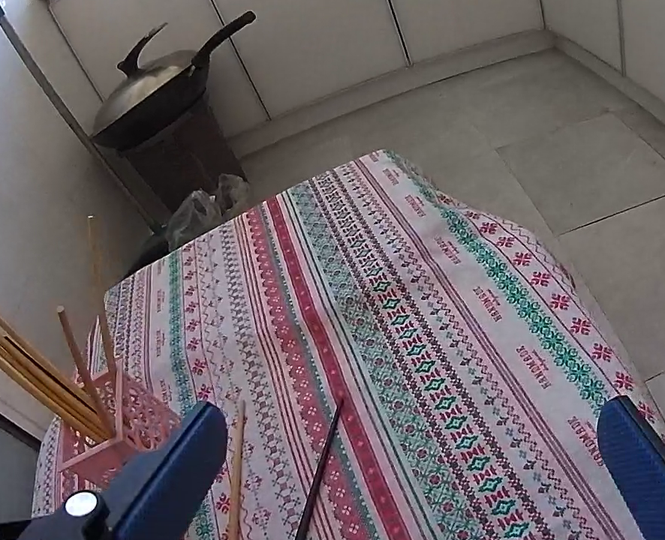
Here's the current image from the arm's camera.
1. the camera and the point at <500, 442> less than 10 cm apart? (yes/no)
No
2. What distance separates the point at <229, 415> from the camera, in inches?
15.4 in
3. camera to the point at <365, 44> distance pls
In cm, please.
110.7 cm
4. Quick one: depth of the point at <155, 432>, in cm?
34.4 cm
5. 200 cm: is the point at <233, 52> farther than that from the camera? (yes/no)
No
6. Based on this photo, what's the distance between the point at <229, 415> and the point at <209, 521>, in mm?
98 mm
